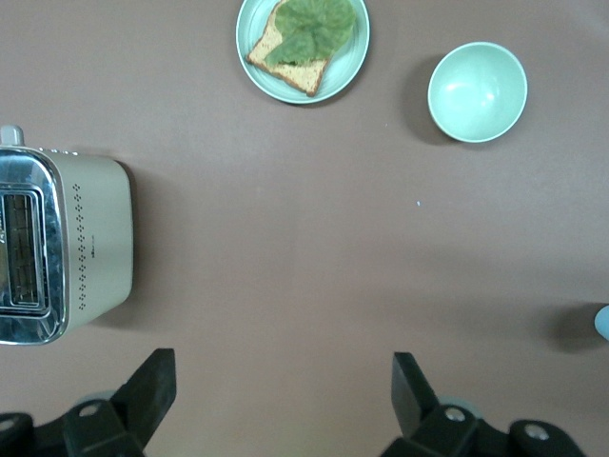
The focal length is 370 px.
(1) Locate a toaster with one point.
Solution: (x=90, y=243)
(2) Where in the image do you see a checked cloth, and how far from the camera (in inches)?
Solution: This photo doesn't show any checked cloth.
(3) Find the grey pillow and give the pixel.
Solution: I don't see any grey pillow in this image.
